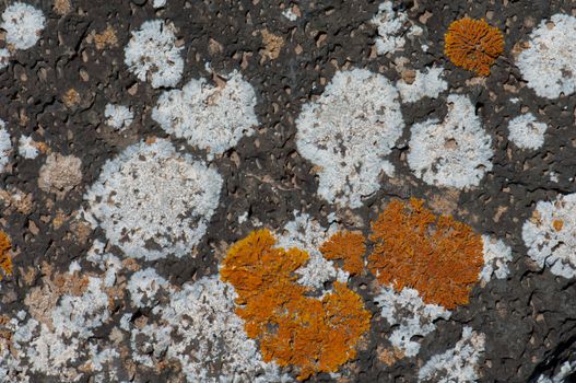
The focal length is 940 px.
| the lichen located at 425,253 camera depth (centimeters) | 21.4 |
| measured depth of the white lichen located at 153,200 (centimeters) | 21.6 |
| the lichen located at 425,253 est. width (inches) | 1.1 |
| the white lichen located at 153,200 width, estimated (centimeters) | 3.0 |
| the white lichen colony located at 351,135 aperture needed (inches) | 0.9 |
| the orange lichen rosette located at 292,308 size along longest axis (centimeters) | 3.7 |
